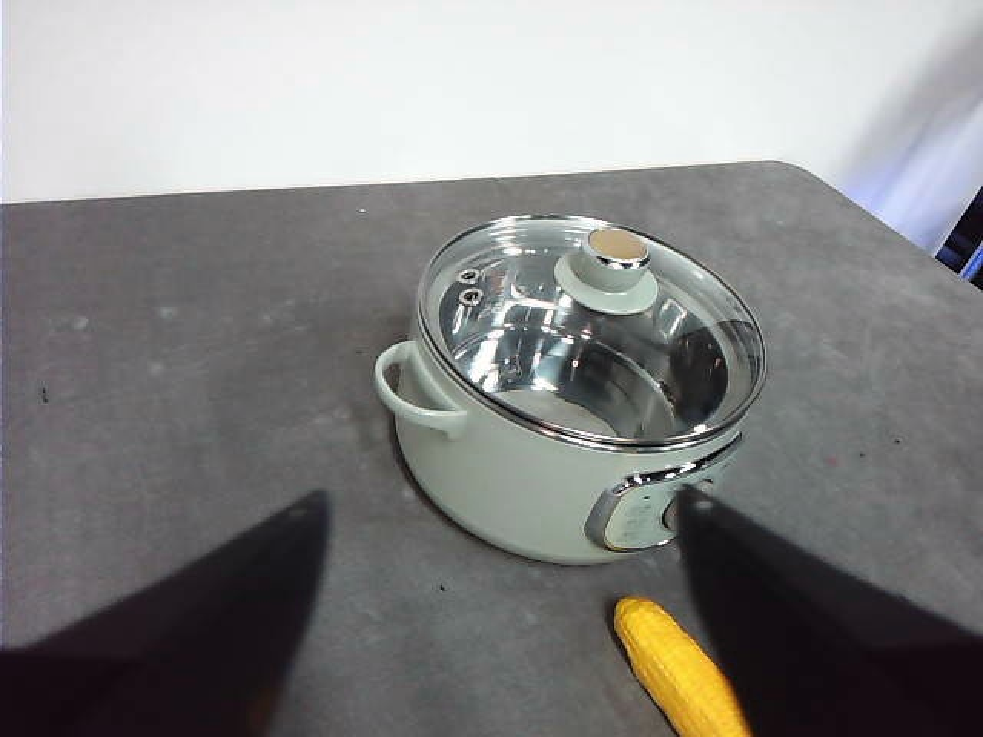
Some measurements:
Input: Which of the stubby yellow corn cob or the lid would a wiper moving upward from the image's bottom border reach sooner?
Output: the stubby yellow corn cob
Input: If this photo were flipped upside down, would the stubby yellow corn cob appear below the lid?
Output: no
